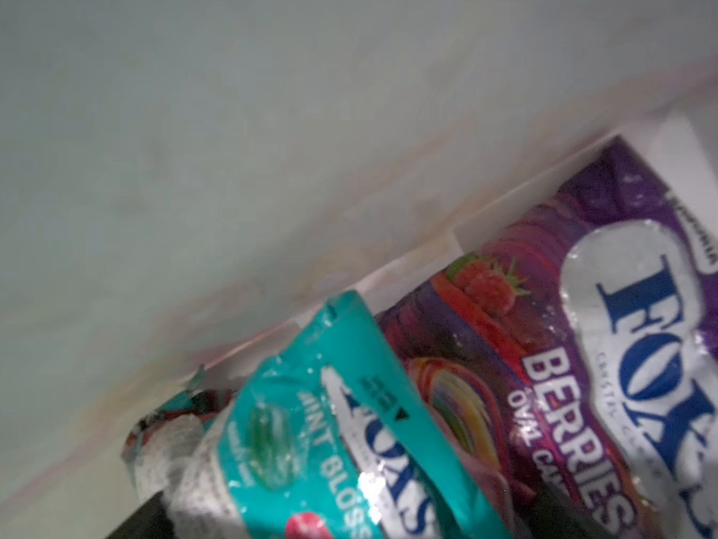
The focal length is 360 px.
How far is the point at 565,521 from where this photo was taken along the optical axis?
0.08 meters

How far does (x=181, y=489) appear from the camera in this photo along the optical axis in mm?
81

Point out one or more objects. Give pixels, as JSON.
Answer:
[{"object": "teal plastic packet", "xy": [299, 424]}]

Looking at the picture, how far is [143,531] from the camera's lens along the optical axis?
0.239 ft

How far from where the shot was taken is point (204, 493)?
0.256 ft

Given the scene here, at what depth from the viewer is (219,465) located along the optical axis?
8.0 centimetres

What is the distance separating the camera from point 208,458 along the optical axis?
0.268 ft

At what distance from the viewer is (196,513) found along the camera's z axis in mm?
77

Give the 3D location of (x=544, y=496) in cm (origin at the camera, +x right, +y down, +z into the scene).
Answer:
(4.5, 5.2, 8.5)

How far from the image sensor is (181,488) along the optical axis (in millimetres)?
81
